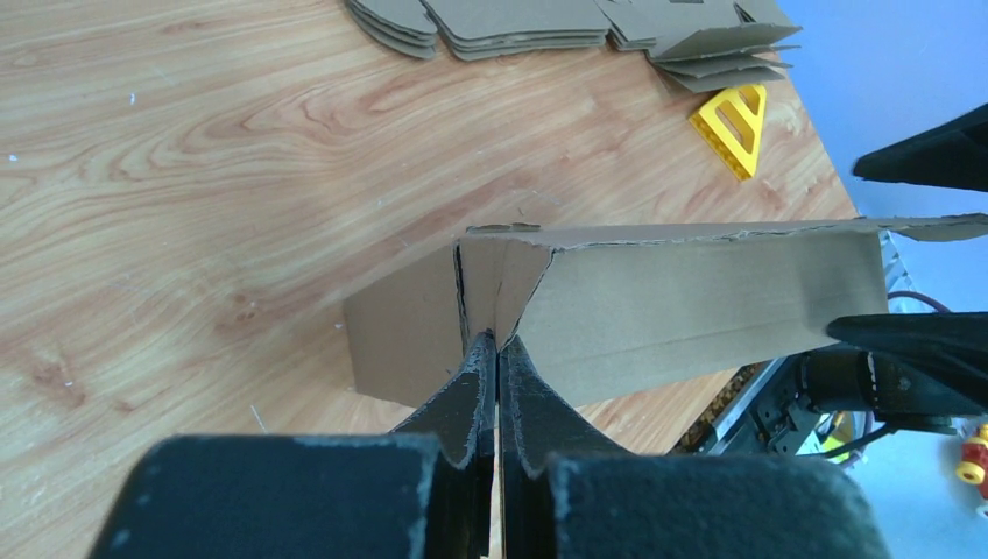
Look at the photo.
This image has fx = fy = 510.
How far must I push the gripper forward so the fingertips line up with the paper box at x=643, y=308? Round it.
~4 centimeters

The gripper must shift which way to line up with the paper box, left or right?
Right

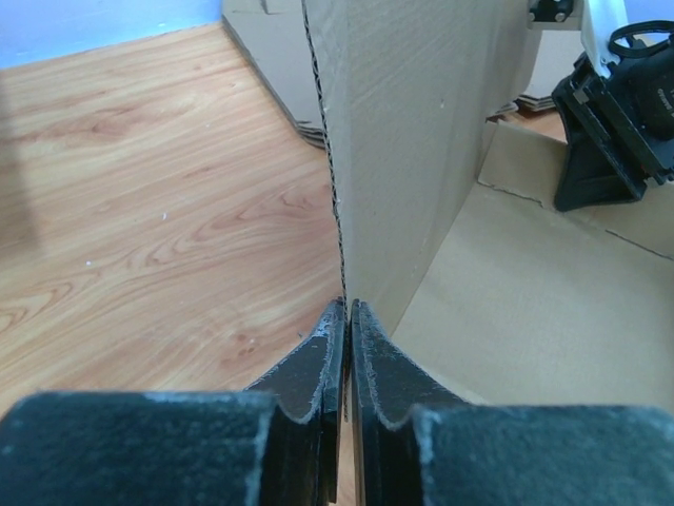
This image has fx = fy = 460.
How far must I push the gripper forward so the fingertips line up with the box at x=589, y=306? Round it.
~10 centimeters

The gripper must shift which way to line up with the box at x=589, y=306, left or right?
Right

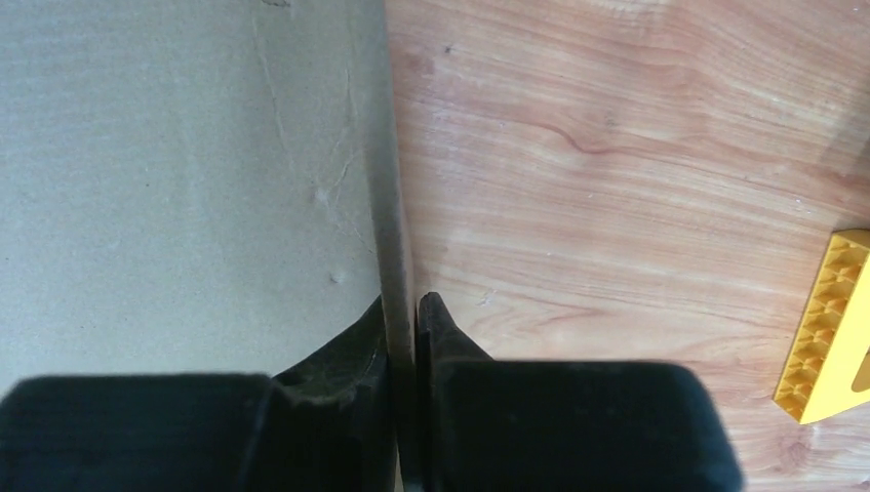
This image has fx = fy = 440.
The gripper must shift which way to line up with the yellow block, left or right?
Right

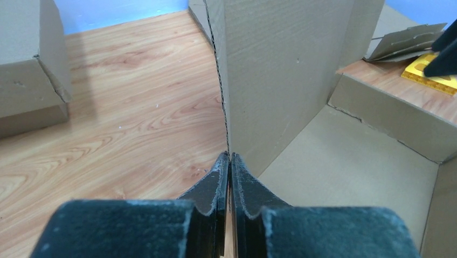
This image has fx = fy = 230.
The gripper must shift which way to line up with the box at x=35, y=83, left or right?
Left

